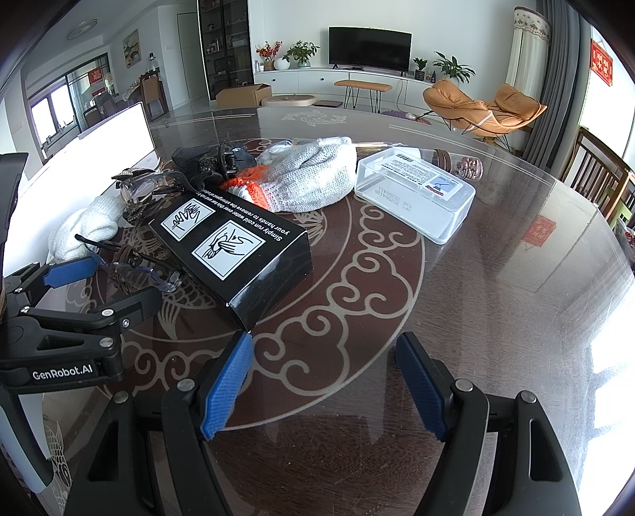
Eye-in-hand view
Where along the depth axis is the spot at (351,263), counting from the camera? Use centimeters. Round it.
Around 16 cm

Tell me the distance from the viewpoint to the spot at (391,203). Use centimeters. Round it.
Around 18 cm

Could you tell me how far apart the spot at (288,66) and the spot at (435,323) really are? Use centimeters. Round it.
Around 307 cm

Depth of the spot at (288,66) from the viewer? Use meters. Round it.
Around 2.03 m

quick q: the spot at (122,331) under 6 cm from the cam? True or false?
False

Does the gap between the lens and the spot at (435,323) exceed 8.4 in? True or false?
False

